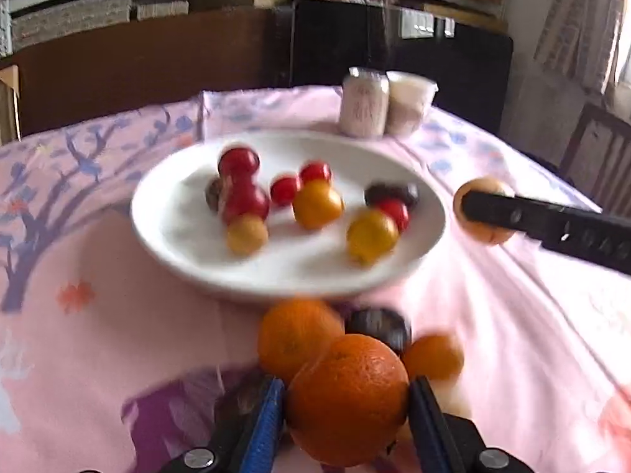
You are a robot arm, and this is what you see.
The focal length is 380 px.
[request] If you cropped rows off the bottom of the photo one at a time, which of the large orange @ (348, 400) or the dark wrinkled fruit @ (375, 192) would disappear first?
[reply] the large orange
[request] Rotate this image 180 degrees: would the dark wrinkled fruit @ (375, 192) then appear lower than the large orange @ (348, 400)?
[reply] yes
